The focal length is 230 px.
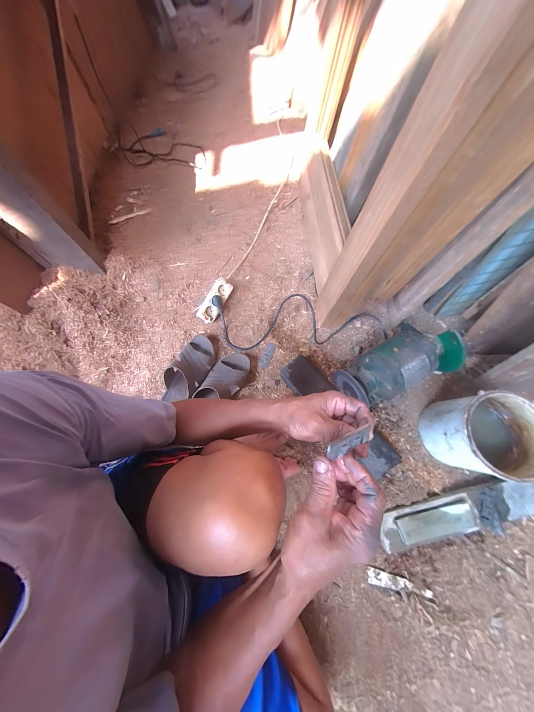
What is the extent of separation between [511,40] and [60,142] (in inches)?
50.70

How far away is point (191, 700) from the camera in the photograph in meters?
0.23

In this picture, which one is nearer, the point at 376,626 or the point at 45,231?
the point at 376,626

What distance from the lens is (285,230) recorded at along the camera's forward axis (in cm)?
95.8

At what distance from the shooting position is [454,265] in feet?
1.85

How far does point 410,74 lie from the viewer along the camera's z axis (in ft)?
1.52

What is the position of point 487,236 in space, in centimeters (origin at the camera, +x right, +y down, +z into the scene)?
(47.6, -25.8, 50.0)

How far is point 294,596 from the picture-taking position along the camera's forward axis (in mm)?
223

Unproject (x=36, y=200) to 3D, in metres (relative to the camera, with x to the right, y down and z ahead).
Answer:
(-0.652, -0.438, 0.655)

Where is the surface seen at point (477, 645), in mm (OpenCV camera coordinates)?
(458, 629, 504)

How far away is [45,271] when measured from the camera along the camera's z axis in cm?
81.1

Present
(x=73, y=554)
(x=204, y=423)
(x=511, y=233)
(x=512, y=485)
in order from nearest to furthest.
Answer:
(x=73, y=554), (x=204, y=423), (x=511, y=233), (x=512, y=485)

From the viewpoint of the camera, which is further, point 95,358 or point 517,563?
point 95,358

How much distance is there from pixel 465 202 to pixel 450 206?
2.6 centimetres

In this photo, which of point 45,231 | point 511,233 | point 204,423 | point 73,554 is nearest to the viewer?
point 73,554

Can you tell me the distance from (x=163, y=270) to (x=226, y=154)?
0.71 metres

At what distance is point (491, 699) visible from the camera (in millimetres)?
475

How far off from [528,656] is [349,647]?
38.1 cm

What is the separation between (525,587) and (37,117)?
199.7cm

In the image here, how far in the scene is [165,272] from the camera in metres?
0.91

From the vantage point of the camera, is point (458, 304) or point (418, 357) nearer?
point (418, 357)

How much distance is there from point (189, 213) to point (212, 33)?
1.75 metres

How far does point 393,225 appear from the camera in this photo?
422 mm
